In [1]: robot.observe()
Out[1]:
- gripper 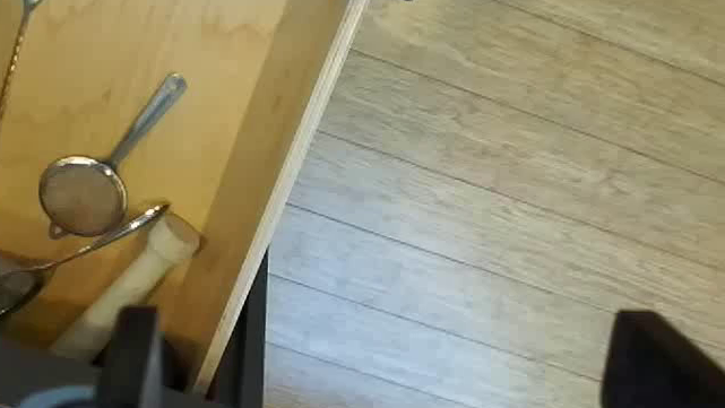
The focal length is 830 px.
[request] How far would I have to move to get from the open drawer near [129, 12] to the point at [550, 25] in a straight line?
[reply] About 0.79 m.
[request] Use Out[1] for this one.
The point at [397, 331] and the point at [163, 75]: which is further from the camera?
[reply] The point at [397, 331].
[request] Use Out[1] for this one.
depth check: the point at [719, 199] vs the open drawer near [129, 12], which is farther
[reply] The point at [719, 199].
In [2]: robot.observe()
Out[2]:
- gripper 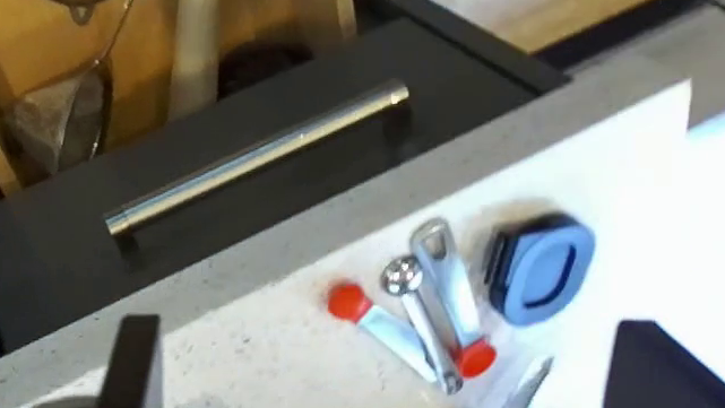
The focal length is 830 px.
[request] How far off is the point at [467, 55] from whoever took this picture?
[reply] About 0.50 m.
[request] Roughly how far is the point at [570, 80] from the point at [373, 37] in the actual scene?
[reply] About 0.13 m.
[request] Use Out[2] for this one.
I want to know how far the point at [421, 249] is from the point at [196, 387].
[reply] About 0.12 m.
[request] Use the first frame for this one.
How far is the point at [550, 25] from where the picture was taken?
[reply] About 1.27 m.
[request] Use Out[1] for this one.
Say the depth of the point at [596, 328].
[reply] About 1.49 m.
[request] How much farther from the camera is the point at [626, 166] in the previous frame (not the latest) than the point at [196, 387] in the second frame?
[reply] 1.01 m.
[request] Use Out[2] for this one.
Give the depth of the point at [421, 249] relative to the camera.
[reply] About 0.40 m.
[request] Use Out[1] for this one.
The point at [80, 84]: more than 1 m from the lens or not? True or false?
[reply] False.
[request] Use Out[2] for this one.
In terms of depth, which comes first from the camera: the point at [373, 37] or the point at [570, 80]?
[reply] The point at [570, 80].
